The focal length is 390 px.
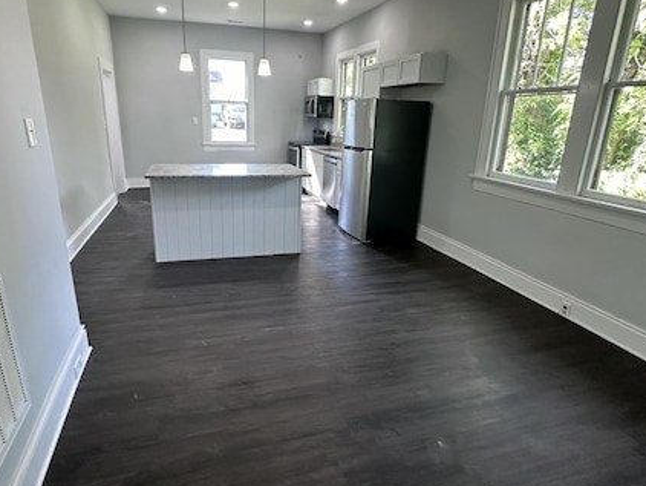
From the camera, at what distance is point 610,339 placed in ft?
8.88

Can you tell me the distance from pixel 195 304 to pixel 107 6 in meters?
5.27

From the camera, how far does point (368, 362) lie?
2341 mm

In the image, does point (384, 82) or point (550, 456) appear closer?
point (550, 456)

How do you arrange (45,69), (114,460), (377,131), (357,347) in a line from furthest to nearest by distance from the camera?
(377,131) → (45,69) → (357,347) → (114,460)

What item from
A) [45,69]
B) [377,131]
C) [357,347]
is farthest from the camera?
[377,131]

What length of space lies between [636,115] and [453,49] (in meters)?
1.90

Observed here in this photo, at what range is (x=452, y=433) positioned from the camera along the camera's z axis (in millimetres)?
1876

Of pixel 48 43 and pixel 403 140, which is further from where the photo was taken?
pixel 403 140

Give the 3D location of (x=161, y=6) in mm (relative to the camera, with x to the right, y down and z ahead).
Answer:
(-2373, -3441, 5487)

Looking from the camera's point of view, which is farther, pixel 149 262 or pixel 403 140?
pixel 403 140

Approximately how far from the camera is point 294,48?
23.6 ft

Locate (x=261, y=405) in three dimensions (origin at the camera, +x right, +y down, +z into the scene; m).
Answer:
(-0.32, 0.81, 1.95)

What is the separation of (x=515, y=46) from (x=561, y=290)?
204 cm

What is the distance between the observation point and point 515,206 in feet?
11.1

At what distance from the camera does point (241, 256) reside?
12.7ft

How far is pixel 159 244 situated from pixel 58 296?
1.72 m

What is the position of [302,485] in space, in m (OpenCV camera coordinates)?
(-0.09, 0.95, 1.56)

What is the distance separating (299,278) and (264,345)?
42.6 inches

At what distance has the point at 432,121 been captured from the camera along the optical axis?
171 inches

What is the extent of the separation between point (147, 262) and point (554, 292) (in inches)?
137

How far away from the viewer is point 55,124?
11.4 ft

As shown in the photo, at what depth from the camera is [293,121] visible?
7.63 meters
